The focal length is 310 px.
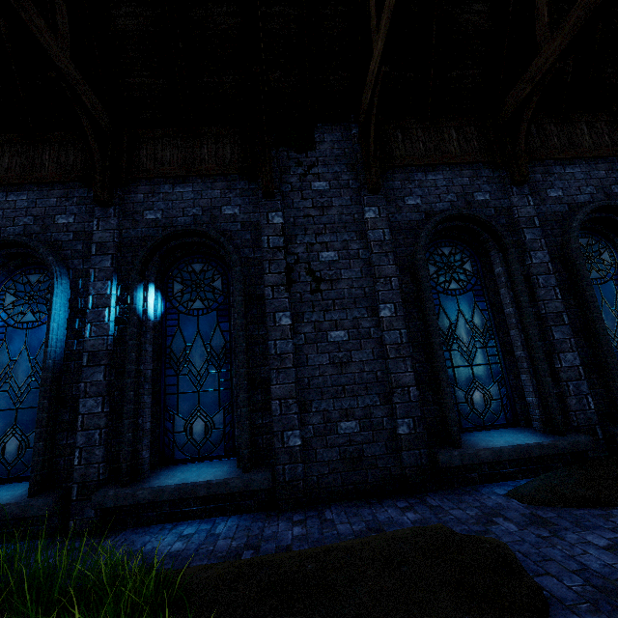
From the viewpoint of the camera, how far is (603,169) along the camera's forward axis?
21.5 feet

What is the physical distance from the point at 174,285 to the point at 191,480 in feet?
11.0

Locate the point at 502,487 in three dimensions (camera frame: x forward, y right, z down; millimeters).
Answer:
(4730, 2964, 2727)

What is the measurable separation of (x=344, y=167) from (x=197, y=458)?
6.03 meters

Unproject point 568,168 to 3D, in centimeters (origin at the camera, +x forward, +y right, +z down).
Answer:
(651, 546, -296)

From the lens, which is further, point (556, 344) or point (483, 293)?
point (483, 293)

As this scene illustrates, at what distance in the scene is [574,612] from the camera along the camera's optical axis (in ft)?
7.39

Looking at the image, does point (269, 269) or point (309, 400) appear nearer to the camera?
point (309, 400)

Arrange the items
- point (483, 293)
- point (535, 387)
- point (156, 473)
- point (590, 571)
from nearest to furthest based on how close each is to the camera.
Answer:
point (590, 571)
point (156, 473)
point (535, 387)
point (483, 293)

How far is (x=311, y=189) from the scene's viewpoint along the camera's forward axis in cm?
607

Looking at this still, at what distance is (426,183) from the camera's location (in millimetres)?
6238

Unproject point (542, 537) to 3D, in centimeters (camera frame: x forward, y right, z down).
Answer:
(327, 246, 241)

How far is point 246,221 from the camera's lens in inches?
230

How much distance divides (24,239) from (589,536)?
8.73 m

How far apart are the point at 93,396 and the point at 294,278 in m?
3.76

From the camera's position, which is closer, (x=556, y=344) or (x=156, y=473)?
(x=156, y=473)

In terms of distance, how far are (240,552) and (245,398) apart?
6.25 feet

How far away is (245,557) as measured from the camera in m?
3.43

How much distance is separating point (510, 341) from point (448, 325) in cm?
115

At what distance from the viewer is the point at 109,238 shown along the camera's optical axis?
5.54 meters

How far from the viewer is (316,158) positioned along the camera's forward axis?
6.25 m

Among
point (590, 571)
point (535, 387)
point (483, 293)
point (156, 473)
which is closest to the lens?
point (590, 571)

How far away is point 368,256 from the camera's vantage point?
579cm
